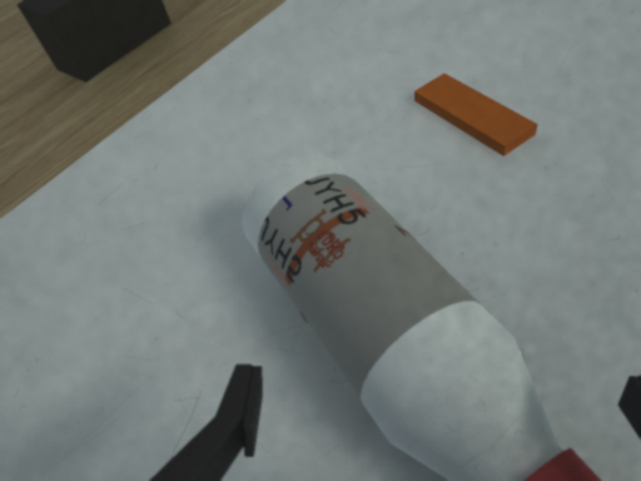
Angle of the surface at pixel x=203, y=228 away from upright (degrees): 90
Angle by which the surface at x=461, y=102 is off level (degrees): 0
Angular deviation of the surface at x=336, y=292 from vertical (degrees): 54
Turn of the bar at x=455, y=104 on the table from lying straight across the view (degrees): 55
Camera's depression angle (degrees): 50
